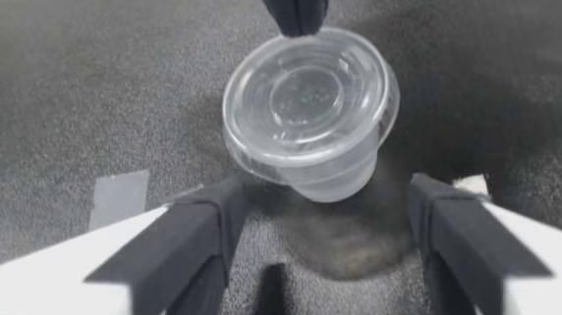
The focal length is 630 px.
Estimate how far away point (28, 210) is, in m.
0.20
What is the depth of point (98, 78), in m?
0.22
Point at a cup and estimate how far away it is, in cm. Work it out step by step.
Position in the image: (309, 111)
Edges: (276, 183), (341, 29)
Size in the image = sqrt((341 - 276)^2 + (183 - 29)^2) = 167 px
Actual size ≈ 3.9 cm
Distance = focal length * actual size / size in the image = 630 * 3.9 / 167 = 14.7 cm
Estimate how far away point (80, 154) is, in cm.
20.1
